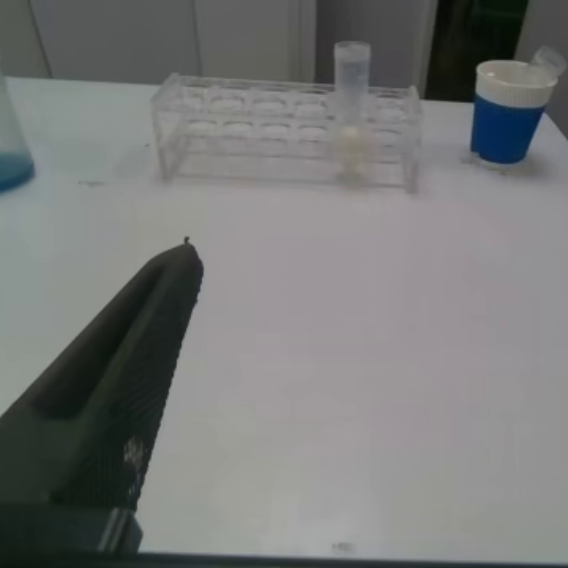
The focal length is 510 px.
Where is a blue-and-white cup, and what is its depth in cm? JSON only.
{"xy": [516, 84], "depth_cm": 51.4}
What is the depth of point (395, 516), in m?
0.25
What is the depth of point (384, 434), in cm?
28.4
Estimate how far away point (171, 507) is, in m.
0.25
